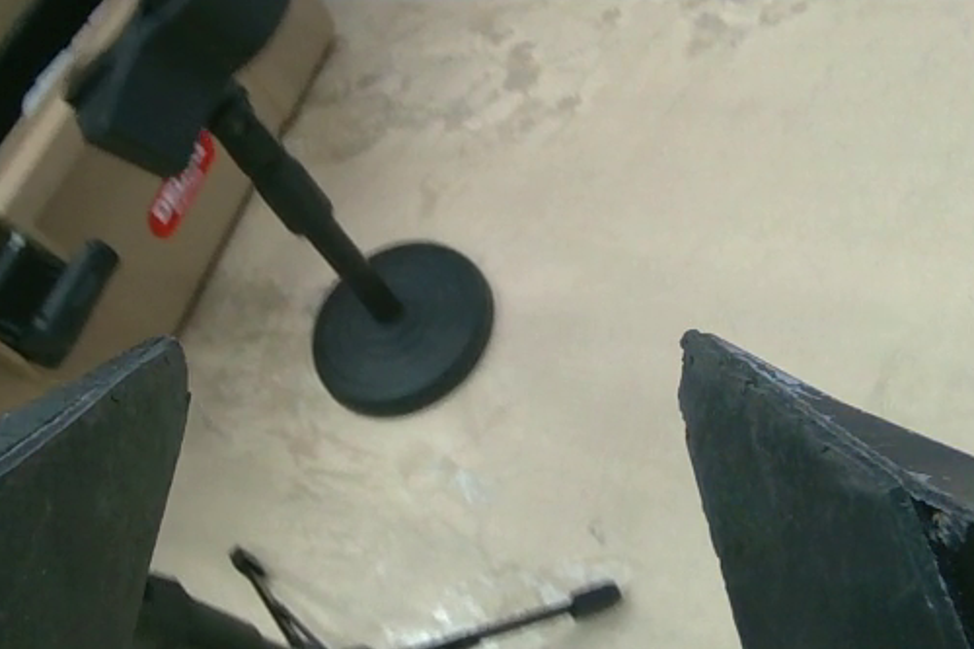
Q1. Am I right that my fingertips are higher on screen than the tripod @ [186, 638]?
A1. Yes

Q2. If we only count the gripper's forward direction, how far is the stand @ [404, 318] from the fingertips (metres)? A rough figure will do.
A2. ~0.21 metres

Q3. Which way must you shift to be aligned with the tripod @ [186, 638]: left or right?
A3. Left

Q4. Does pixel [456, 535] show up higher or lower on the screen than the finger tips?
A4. Lower

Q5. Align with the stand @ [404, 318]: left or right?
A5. Left

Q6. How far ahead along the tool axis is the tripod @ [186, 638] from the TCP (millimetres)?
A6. ~6 millimetres

